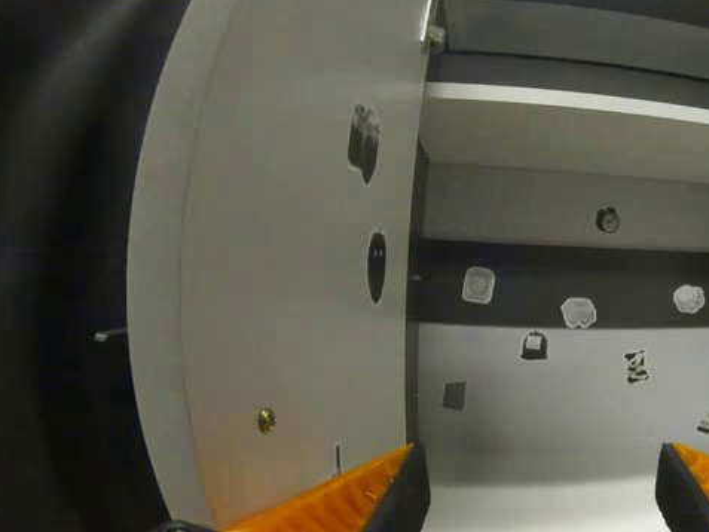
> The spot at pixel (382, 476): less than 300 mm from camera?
Yes
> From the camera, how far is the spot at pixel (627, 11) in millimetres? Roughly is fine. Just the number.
346
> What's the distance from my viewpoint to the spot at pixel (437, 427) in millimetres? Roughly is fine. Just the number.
604
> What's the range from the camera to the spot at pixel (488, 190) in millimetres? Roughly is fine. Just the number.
581
